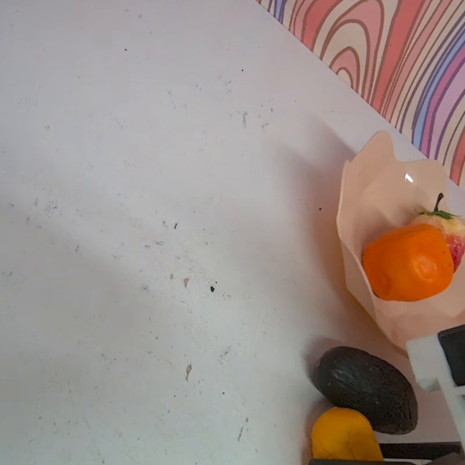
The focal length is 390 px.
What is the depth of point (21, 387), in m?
0.220
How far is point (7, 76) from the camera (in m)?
0.286
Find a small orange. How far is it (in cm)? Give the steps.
Position in the image: (407, 260)
Edge pixels: (396, 229), (420, 299)
Span in the image = sqrt((420 - 396)^2 + (299 - 229)^2) = 74 px
Actual span: about 6.6 cm
Depth = focal length * actual span / span in the image = 390 * 6.6 / 74 = 34.8 cm
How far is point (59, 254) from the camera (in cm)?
25.8
